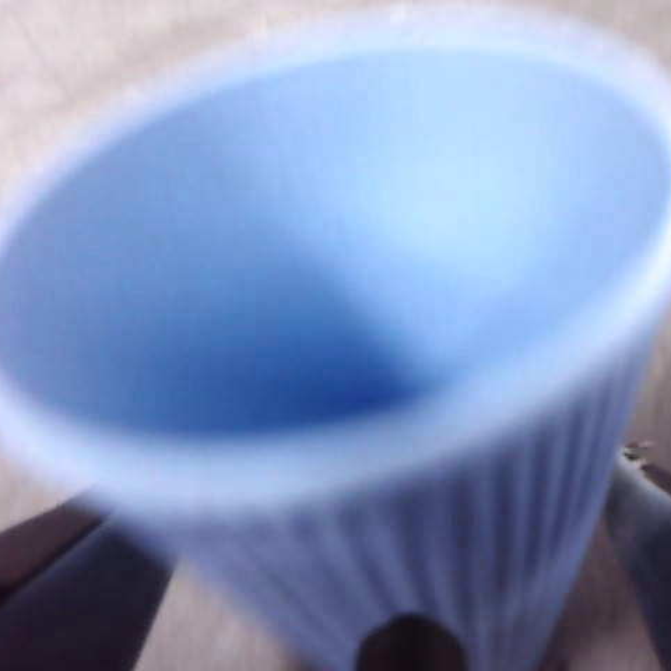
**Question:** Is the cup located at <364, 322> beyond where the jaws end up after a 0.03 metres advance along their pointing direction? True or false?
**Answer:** false

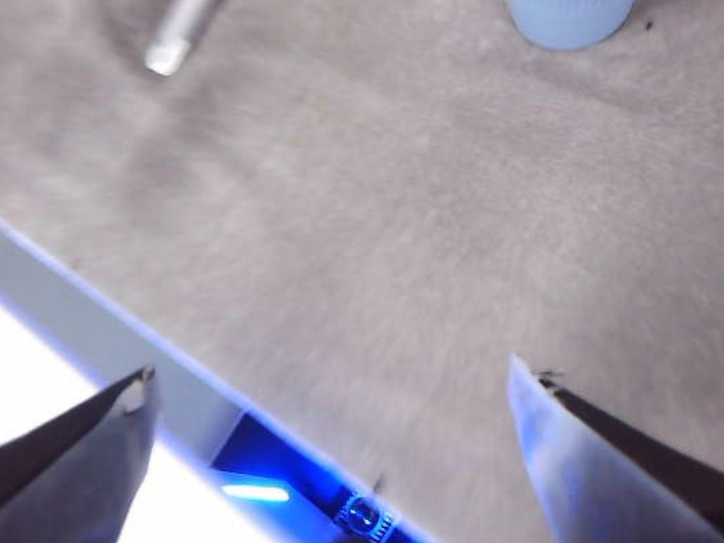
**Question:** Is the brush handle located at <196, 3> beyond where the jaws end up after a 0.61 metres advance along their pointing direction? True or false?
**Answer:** false

